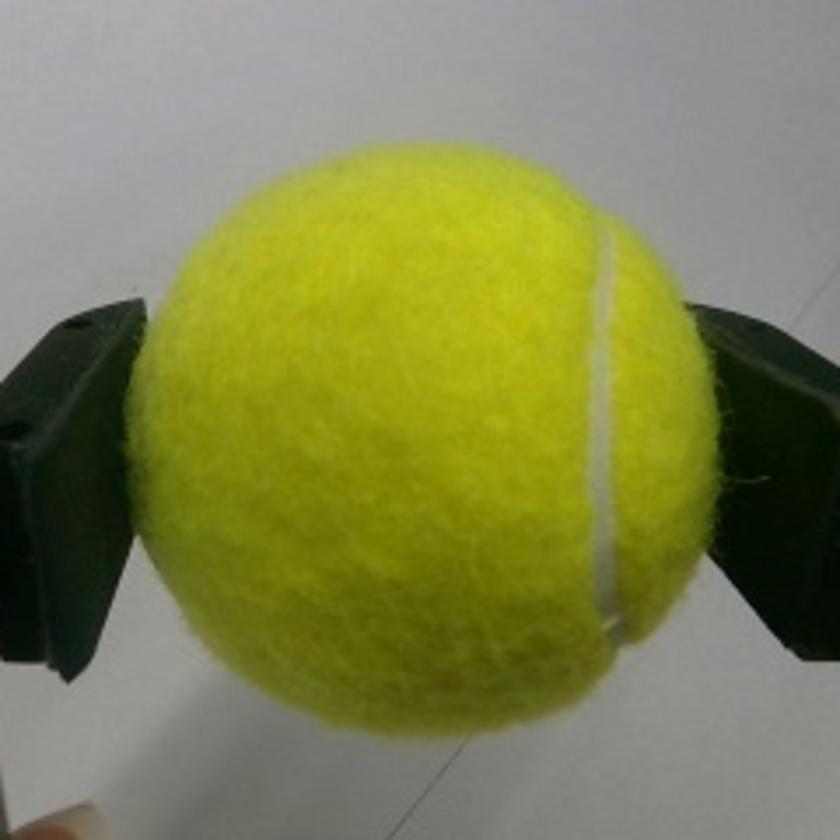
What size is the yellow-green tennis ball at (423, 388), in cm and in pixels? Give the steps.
True size ≈ 6.5 cm
Endpoints: (423, 148), (423, 733)
Size in the image = 733 − 148 = 585 px
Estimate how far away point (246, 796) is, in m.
0.163
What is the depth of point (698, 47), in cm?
31.3
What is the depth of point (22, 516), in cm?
7.7
